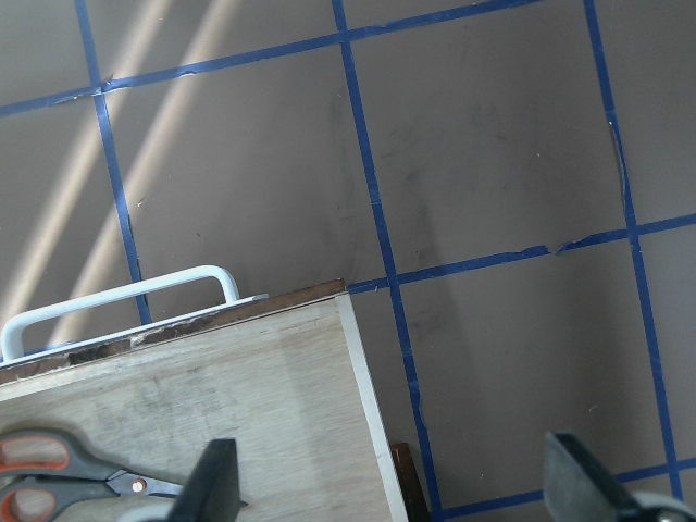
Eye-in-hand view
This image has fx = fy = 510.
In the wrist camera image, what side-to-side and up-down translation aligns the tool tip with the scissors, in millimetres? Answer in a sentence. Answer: Move 227mm to the left and 117mm down to align with the scissors.
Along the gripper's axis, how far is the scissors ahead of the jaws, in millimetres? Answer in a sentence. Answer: I'd say 193mm.
